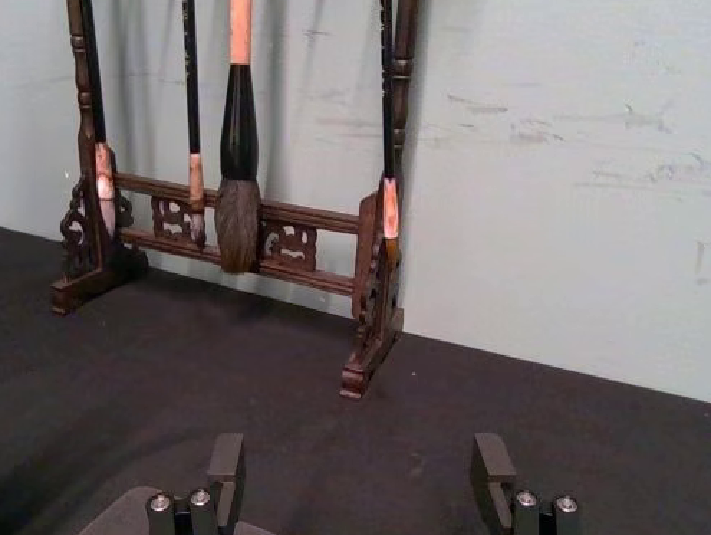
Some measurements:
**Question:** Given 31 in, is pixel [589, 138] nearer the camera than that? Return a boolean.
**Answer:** True

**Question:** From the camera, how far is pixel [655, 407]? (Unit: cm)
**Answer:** ~36.9 cm.

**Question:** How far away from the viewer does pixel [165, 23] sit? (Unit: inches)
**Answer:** ~17.6 in.

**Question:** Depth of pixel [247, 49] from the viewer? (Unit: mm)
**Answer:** ~346 mm.

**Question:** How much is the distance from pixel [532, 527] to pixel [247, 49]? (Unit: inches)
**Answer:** ~12.2 in.

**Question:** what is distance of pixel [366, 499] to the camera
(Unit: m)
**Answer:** ~0.289 m.

